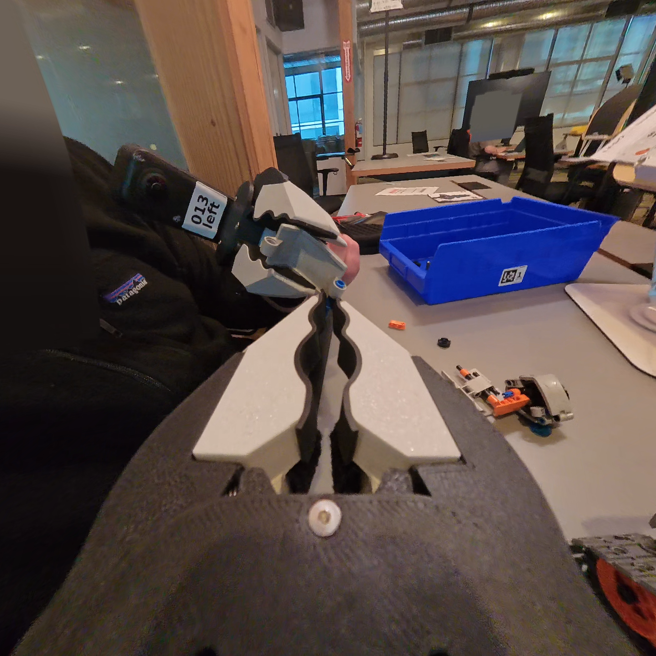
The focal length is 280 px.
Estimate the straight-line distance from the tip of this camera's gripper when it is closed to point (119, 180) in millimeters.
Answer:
170

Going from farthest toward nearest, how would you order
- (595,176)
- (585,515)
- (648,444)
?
(595,176) → (648,444) → (585,515)

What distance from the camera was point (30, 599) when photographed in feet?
0.527

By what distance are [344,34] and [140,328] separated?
5.227m

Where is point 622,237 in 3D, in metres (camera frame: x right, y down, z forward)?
(0.649, -0.200, 0.607)

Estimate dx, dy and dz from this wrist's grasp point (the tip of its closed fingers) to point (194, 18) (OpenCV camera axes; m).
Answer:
(-0.250, -0.565, 0.363)

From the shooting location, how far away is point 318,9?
14.756 feet

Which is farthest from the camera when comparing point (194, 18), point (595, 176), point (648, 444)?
point (595, 176)

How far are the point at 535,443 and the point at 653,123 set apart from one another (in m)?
0.484

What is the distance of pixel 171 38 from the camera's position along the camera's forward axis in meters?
0.536

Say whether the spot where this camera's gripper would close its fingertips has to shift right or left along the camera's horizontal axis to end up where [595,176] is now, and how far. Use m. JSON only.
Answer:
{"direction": "right", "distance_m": 2.107}

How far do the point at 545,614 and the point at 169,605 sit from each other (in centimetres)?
5.4

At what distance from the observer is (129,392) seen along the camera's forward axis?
0.214m

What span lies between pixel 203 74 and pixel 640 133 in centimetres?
75.1

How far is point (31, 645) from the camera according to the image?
3.9cm

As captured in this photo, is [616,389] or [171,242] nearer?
[616,389]

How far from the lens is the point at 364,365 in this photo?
9.0cm

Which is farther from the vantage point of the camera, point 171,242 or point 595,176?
point 595,176

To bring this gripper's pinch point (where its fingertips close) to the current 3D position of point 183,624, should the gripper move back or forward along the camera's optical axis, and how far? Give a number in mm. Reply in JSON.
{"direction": "back", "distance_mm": 114}

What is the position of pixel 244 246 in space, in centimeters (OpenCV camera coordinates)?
(-6.1, -5.9, 19.9)

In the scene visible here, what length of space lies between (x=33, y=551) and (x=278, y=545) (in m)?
0.220

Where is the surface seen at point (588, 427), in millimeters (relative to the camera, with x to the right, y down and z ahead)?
(233, 89, 246)

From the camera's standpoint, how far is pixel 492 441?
67 millimetres

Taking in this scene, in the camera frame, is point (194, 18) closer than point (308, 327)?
No

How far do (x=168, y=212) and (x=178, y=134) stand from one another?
22.78 inches

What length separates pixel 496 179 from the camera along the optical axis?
349.9cm

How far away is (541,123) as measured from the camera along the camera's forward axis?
201.9 cm
